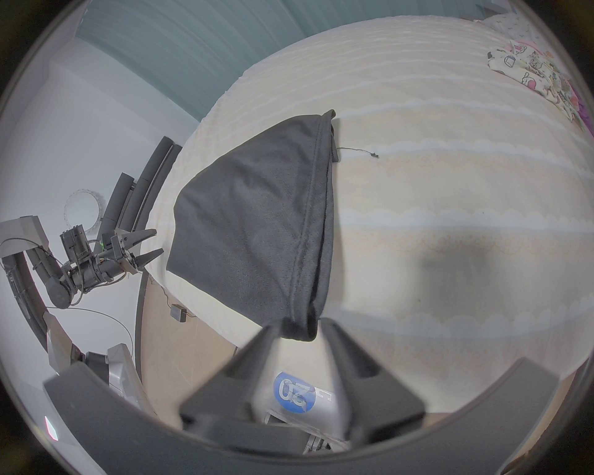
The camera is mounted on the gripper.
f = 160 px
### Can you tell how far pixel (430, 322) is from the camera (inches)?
Close to 3.1 in.

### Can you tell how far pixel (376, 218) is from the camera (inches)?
Close to 4.7 in.

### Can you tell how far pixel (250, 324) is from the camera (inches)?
Close to 5.8 in.

